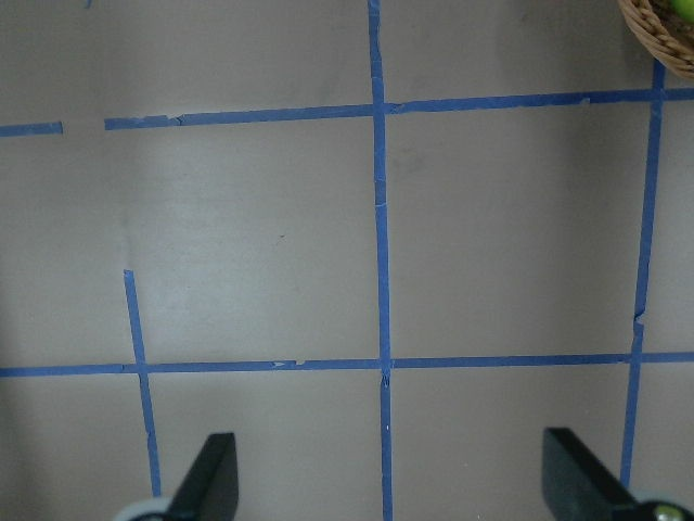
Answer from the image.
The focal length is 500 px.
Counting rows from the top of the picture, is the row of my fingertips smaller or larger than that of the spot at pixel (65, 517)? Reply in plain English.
The row number is smaller for the fingertips.
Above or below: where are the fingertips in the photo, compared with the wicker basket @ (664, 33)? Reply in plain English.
In the photo, the fingertips are below the wicker basket @ (664, 33).
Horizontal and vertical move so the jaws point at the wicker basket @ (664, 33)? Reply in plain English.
Jog 20.9 cm right and 19.5 cm up.
